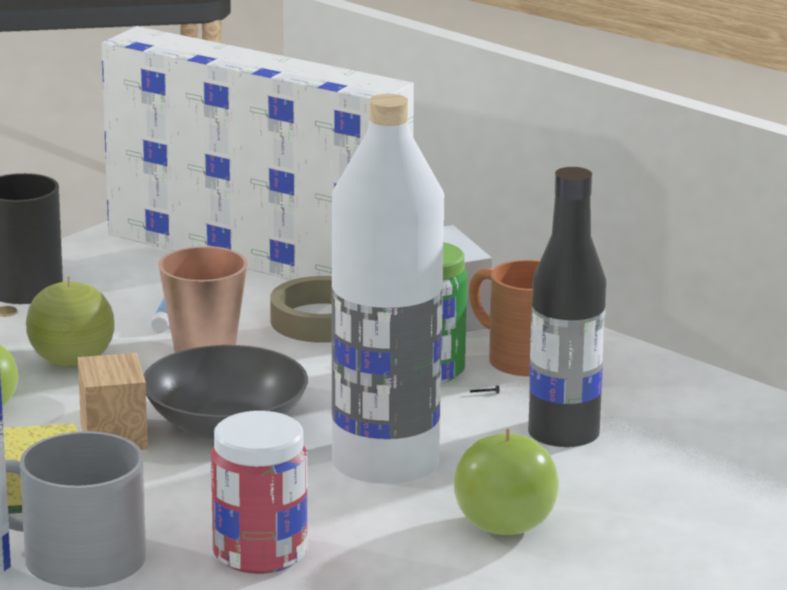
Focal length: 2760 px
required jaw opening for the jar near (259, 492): 0.07 m
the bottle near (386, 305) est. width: 0.09 m
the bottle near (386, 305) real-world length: 0.32 m
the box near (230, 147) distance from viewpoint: 2.57 m
